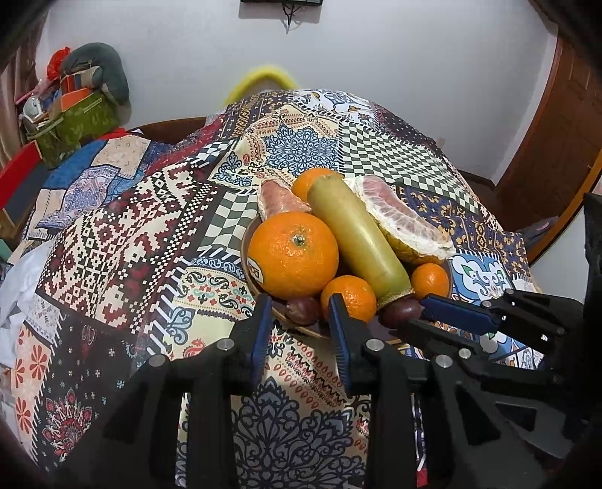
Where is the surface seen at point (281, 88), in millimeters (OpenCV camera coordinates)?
(-111, -849, 1069)

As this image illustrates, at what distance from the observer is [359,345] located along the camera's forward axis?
78 millimetres

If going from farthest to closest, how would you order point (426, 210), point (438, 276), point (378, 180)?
point (426, 210) → point (378, 180) → point (438, 276)

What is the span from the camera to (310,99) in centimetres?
40.7

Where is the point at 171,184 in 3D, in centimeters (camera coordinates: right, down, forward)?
(-14.6, -6.5, 22.5)

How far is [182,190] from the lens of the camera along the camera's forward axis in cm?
22.1

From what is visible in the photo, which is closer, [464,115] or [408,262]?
[408,262]

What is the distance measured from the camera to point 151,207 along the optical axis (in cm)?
18.9

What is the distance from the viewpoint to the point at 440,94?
1.079 m

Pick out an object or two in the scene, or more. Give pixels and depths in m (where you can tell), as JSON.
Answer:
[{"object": "wooden door", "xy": [553, 124]}, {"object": "patterned tablecloth", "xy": [124, 233], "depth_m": 0.172}]

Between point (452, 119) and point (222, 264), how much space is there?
1.780m

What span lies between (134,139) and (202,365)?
845 millimetres

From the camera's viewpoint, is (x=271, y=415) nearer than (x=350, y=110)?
Yes

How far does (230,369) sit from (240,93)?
53.35 inches

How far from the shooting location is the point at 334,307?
0.105 meters

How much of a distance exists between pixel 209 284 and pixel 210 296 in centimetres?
1.0

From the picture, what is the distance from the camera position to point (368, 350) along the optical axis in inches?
2.90

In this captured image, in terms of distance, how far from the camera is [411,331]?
0.393ft
